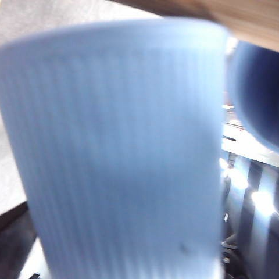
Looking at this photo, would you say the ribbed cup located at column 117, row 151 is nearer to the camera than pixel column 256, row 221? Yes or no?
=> yes
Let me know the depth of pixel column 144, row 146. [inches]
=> 2.6 inches
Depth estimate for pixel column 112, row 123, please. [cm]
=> 6.4 centimetres
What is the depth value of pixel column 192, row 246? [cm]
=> 8.1 centimetres
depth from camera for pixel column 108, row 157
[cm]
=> 6.7 centimetres
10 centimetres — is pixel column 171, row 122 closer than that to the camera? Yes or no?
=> yes
